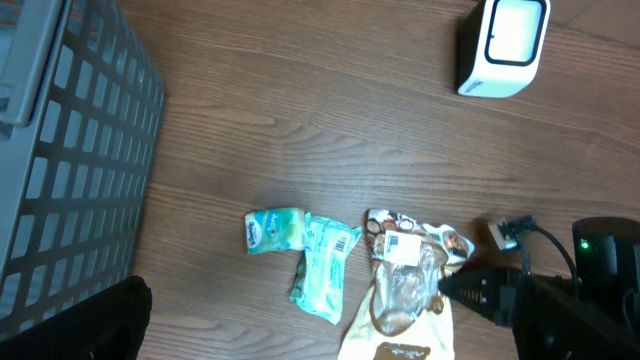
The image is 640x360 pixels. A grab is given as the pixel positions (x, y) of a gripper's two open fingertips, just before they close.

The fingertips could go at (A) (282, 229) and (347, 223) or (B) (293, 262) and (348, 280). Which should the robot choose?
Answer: B

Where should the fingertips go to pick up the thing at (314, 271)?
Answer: [[290, 258], [353, 275]]

